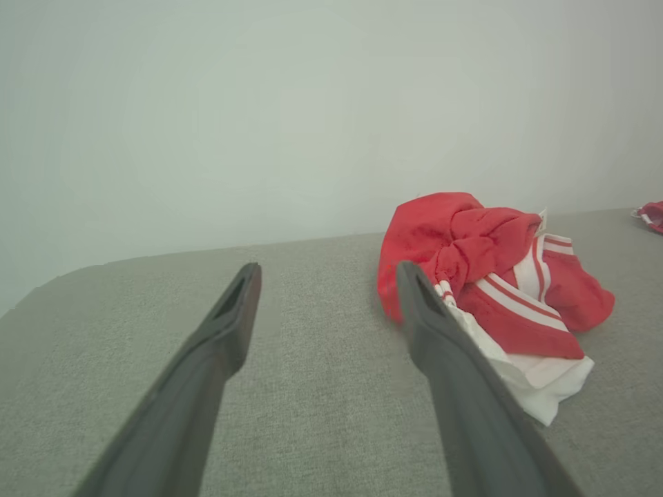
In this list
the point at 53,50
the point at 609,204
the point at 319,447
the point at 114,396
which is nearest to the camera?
the point at 319,447

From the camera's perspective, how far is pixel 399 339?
281 millimetres

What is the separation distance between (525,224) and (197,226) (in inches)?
21.18

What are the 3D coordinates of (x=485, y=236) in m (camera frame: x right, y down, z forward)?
(0.121, -0.009, 0.265)

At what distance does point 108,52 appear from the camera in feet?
1.623

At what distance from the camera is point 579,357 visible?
9.24 inches

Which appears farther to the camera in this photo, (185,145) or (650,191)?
(650,191)

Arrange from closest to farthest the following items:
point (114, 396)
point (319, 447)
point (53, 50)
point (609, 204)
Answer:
point (319, 447) → point (114, 396) → point (53, 50) → point (609, 204)

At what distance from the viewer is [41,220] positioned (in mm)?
568

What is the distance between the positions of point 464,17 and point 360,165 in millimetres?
289

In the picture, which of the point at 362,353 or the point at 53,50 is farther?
the point at 53,50

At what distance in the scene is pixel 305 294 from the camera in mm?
342

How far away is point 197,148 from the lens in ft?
1.860

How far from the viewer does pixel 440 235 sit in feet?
0.933

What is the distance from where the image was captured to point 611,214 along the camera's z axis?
0.536 m

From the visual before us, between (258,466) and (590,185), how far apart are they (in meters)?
0.850

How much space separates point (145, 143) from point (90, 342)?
37.5 centimetres

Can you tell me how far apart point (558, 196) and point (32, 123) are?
3.261 ft

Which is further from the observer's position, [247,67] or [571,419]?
[247,67]

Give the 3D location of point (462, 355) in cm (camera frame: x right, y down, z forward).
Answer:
(3.0, 2.4, 7.6)

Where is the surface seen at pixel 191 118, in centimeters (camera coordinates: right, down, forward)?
(-23.0, -21.4, 54.9)

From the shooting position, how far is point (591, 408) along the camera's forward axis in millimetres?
224

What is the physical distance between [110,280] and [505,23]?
729 mm
